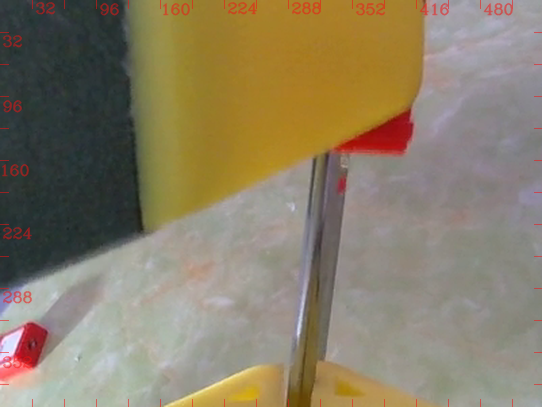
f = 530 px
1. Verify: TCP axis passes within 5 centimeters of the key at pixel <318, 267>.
Yes.
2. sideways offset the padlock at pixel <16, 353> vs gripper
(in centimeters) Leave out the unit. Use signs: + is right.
-23.2
